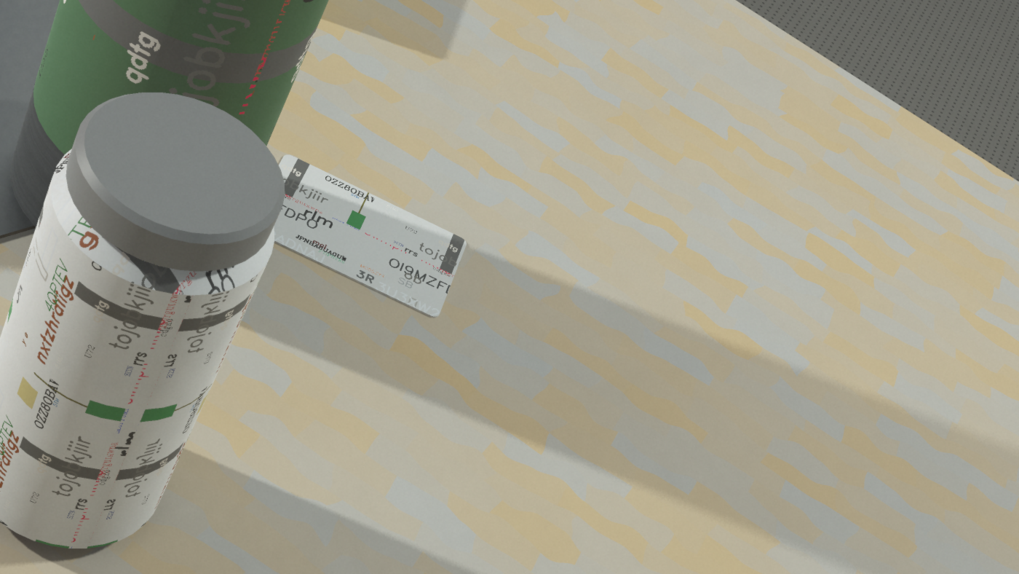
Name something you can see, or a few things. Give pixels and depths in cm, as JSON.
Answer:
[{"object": "jar", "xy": [127, 312], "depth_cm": 50.7}]

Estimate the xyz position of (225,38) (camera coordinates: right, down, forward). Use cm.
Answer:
(-9.5, -8.3, 60.6)

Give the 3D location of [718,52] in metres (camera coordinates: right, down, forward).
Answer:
(0.112, -0.125, 0.966)

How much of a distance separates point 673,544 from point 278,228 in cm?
20.2

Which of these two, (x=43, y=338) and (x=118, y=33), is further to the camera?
(x=118, y=33)

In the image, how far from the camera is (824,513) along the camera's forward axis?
747mm

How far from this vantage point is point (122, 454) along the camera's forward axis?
0.55 metres

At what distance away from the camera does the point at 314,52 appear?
0.82 metres

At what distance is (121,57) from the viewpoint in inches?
24.22

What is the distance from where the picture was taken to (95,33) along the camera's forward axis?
61.7 cm

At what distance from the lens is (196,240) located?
493mm

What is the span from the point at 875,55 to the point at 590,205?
1.81 meters

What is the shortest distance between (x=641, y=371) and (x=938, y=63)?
1965 millimetres

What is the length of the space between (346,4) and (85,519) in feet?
1.18

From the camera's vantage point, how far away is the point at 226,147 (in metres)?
0.52

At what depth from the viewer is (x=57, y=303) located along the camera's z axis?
0.52 metres

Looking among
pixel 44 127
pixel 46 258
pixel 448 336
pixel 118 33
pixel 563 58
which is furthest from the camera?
pixel 563 58

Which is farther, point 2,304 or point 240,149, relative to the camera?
point 2,304
